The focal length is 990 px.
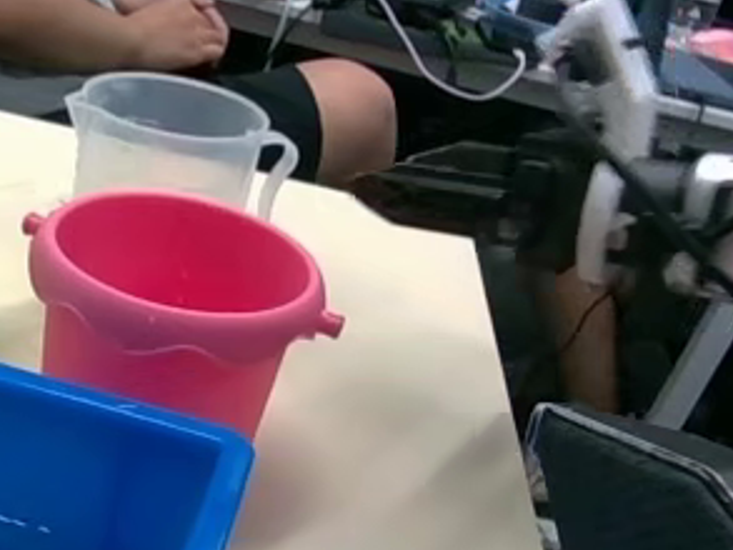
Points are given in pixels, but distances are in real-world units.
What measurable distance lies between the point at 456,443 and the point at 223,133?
21.5 centimetres

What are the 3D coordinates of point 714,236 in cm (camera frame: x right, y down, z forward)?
(13.4, -1.4, 41.6)

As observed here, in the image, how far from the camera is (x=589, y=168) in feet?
1.407

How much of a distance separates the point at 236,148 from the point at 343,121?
0.491 meters

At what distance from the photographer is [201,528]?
25.4 centimetres

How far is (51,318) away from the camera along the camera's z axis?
1.164 feet

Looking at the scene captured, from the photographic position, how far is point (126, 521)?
0.970 feet

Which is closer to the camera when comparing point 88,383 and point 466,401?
point 88,383

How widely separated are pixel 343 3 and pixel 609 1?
914 millimetres

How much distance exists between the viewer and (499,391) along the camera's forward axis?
55.8 centimetres

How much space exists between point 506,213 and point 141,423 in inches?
8.38

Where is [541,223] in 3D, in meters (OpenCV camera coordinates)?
(0.072, -0.021, 0.439)

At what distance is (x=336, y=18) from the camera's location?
4.153 ft

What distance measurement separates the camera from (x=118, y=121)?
49.5cm

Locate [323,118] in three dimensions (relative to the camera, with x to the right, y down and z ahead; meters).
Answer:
(-0.045, -0.151, 0.975)

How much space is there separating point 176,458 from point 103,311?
70mm

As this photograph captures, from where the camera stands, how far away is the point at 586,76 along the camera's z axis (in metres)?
0.449

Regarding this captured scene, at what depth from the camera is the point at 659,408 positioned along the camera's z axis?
132.3 centimetres

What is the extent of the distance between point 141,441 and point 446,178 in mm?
213
